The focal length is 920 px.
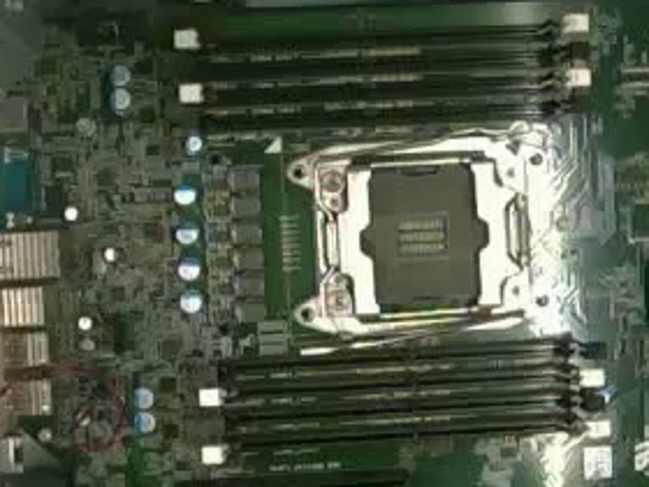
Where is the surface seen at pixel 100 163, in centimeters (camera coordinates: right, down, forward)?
(-8.8, -3.1, 35.4)

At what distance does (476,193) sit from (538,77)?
0.052 metres

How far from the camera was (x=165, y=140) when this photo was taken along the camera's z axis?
1.167 ft

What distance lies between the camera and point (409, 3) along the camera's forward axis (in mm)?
362

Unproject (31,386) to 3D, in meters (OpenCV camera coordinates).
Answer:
(-0.110, 0.054, 0.335)

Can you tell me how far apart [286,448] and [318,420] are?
17mm

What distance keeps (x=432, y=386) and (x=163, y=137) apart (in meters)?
0.144

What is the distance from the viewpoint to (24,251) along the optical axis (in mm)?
322

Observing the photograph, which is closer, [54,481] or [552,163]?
[54,481]

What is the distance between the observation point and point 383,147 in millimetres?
362

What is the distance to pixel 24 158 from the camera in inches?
13.67

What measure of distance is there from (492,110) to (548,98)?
0.023 meters

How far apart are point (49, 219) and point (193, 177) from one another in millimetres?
58

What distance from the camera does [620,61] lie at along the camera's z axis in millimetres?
374

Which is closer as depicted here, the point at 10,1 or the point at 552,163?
the point at 10,1

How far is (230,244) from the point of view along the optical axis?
0.357 m

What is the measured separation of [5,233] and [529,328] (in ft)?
0.673

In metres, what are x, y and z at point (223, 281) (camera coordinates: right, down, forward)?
(-0.040, 0.015, 0.357)

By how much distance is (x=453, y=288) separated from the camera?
1.195 feet

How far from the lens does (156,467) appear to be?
1.167 ft

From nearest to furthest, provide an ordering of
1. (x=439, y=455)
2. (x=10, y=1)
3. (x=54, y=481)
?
(x=10, y=1), (x=54, y=481), (x=439, y=455)

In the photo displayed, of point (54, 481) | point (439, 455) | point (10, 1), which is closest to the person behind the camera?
point (10, 1)
